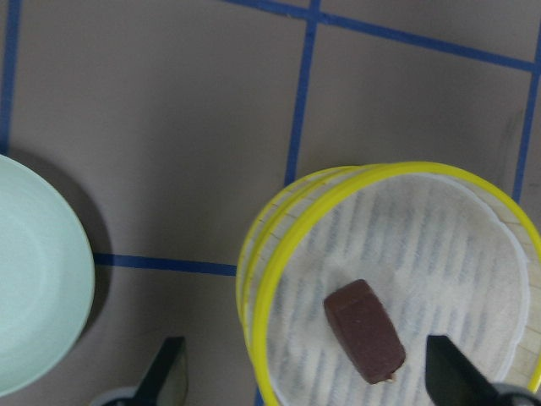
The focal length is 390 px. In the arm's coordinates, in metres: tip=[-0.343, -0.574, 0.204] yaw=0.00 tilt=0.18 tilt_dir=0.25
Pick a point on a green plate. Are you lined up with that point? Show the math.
Green plate: pixel (46, 254)
Spot straight below the gripper: (269, 290)
Error right in the image ≈ -0.171 m
Error up in the image ≈ 0.008 m
Image right, in the arm's axes = (cos(yaw), sin(yaw)) = (cos(0.00), sin(0.00)) = (1.000, 0.000)
Image up, in the arm's axes = (-sin(yaw), cos(yaw)) = (0.000, 1.000)
Move = error right · image right + error up · image up = -0.171 · (1.000, 0.000) + 0.008 · (0.000, 1.000) = (-0.171, 0.008) m
Goal = tip + move = (-0.343, -0.574) + (-0.171, 0.008) = (-0.514, -0.566) m
Length of the move = √((-0.171)² + 0.008²) = 0.171 m
Lined up (within 0.02 m)? 0.171 ≥ 0.02, so no
